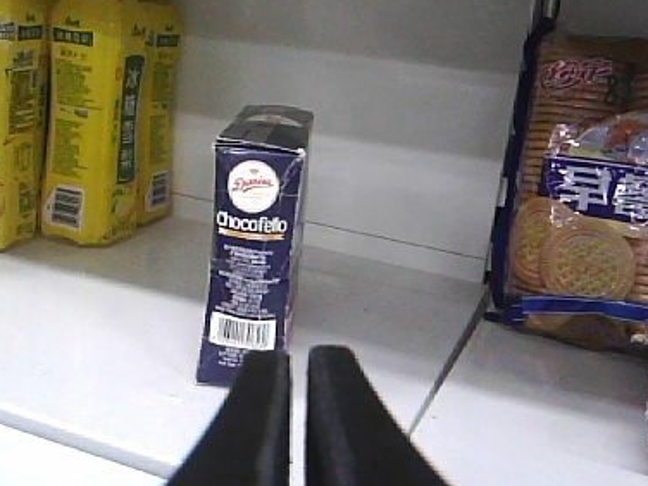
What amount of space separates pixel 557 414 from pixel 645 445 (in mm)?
41

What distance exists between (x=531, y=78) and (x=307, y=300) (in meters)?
0.204

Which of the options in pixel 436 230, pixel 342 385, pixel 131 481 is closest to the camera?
pixel 342 385

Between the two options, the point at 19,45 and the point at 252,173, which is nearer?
the point at 252,173

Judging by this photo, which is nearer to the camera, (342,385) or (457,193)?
(342,385)

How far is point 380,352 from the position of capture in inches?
18.99

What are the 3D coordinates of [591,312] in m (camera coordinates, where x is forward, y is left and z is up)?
(0.508, -0.156, -0.041)

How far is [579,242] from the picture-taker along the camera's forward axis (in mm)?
509

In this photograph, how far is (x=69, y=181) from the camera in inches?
23.16

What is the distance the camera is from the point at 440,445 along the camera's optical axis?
376 mm

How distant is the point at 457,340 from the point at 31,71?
1.064 feet

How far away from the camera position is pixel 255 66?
0.659 m

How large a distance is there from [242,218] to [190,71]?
1.076 feet

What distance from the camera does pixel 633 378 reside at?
18.98 inches

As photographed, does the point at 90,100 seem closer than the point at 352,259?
Yes

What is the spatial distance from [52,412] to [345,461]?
31.3 cm

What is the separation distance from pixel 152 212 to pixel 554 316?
32.0cm

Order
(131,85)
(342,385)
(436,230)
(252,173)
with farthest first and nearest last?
(436,230) > (131,85) > (252,173) > (342,385)

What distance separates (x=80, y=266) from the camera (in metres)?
0.558

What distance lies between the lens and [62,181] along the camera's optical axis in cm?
59.0

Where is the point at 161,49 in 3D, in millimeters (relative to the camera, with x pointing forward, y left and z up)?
(628, 122, 145)

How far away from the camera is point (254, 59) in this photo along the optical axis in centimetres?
65.8

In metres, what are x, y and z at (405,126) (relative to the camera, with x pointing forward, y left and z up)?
(0.631, -0.061, 0.087)
